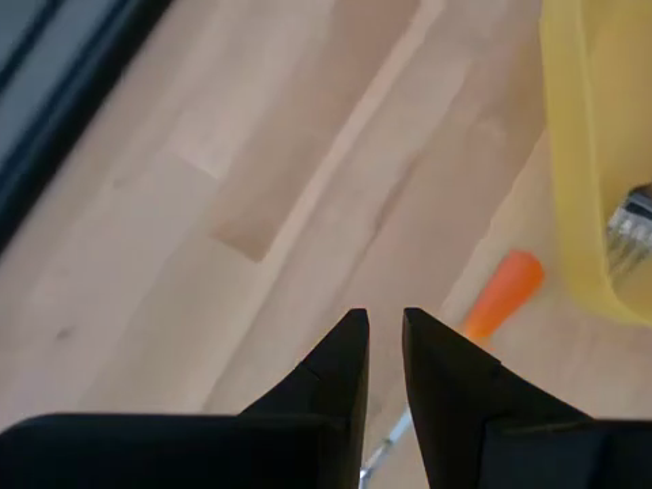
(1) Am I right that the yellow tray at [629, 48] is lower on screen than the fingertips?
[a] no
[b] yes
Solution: a
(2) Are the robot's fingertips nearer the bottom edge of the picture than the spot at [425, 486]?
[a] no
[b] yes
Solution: a
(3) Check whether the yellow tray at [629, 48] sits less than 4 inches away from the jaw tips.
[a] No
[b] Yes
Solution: a
